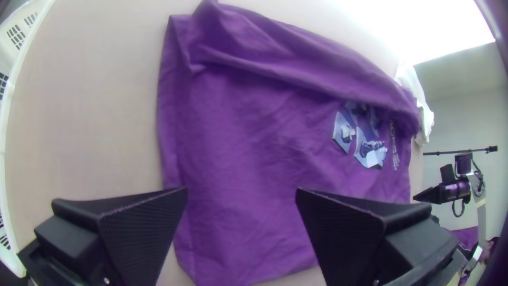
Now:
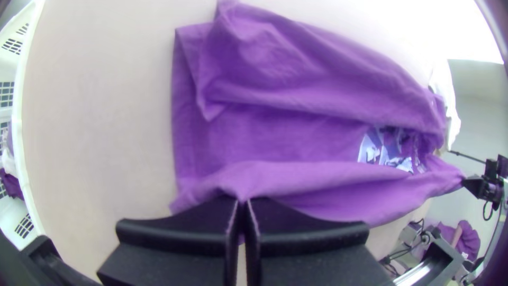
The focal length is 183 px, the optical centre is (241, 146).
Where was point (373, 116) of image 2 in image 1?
[341, 91]
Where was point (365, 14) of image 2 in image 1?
[324, 18]
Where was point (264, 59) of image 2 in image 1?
[239, 33]
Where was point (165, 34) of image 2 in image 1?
[160, 22]
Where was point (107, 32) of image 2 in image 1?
[113, 18]
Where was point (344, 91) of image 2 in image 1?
[310, 68]
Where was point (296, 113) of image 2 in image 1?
[269, 82]
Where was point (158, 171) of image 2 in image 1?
[139, 132]
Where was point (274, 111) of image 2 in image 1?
[250, 78]
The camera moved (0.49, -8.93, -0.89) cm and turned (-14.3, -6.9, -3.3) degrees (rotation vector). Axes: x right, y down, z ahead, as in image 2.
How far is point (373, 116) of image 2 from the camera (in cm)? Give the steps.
Same point in image 1: (341, 91)
Lens distortion: too large to triangulate
Depth: about 20.4 cm
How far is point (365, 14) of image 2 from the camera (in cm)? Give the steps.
Same point in image 1: (324, 18)
Lens distortion: too large to triangulate
Depth: about 19.9 cm
